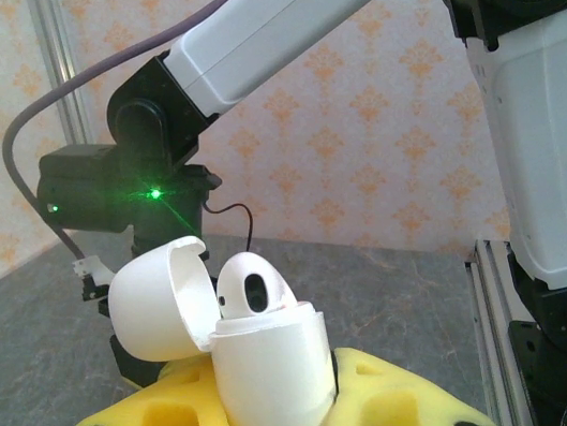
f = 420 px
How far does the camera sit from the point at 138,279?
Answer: ~7.0 cm
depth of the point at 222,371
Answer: ~6.8 cm
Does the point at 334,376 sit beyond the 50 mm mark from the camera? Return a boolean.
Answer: true
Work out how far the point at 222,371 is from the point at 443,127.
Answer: ~64.0 cm
